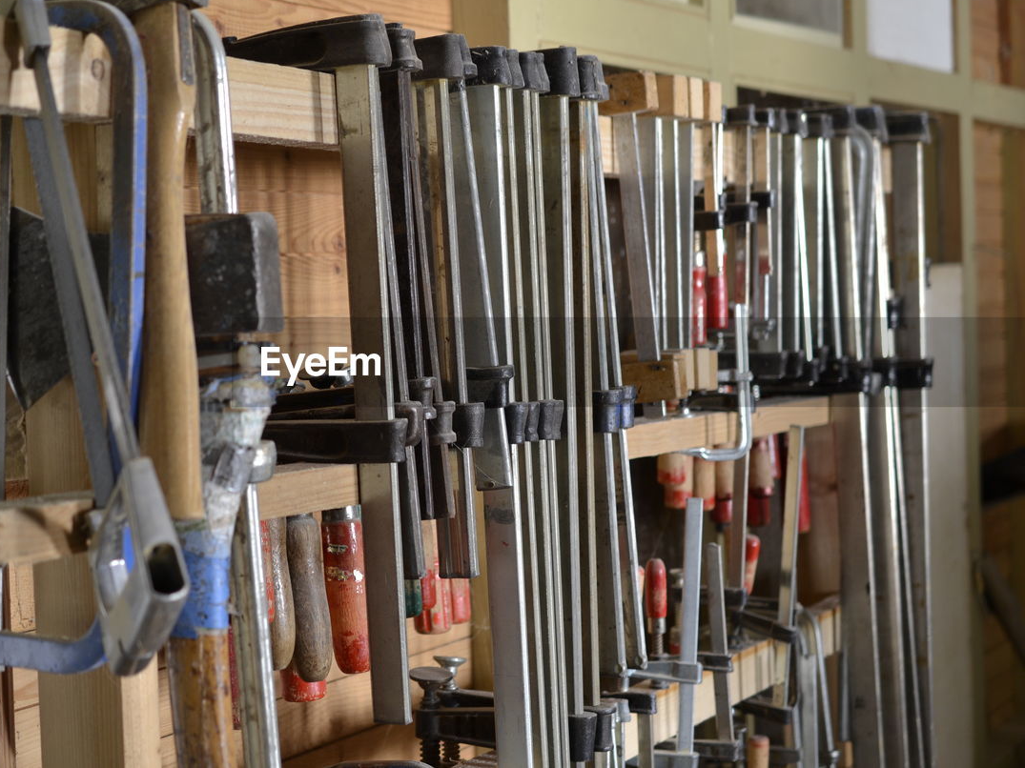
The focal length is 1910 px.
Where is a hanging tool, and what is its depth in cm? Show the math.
Location: (568, 373)
Edge pixels: (554, 51), (568, 736)
Apparent size = sqrt((568 - 554)^2 + (736 - 51)^2) = 685 px
True size: about 70.0 cm
Depth = focal length * true size / apparent size = 1910 * 70.0 / 685 = 195.2 cm
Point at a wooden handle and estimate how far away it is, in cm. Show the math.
Location: (166, 271)
Edge pixels: (162, 7), (174, 515)
Apparent size = sqrt((174 - 162)^2 + (515 - 7)^2) = 508 px
True size: about 36.7 cm
Depth = focal length * true size / apparent size = 1910 * 36.7 / 508 = 138.0 cm
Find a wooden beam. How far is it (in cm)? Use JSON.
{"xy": [82, 78], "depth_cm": 139.2}
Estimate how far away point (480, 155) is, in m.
1.860
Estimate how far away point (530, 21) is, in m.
2.265
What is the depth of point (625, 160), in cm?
217.2
